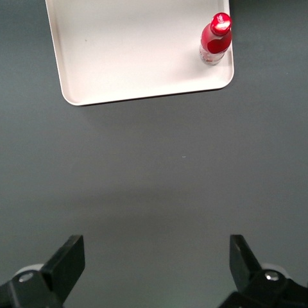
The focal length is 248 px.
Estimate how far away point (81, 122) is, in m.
0.563
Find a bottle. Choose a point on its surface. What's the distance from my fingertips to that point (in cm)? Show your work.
Where the fingertips would meet: at (154, 239), depth ≈ 15.5 cm
Bottle: at (216, 38), depth ≈ 38.0 cm
Forward = object depth − fingertip depth = 38.0 − 15.5 = 22.5 cm
Right of the fingertips ≈ 8.2 cm
Down from the fingertips ≈ -23.2 cm
Total distance = √(forward² + right² + down²) = √(22.5² + 8.2² + (-23.2)²) = 33.3 cm
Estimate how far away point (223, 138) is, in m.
0.546
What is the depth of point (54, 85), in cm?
55.3
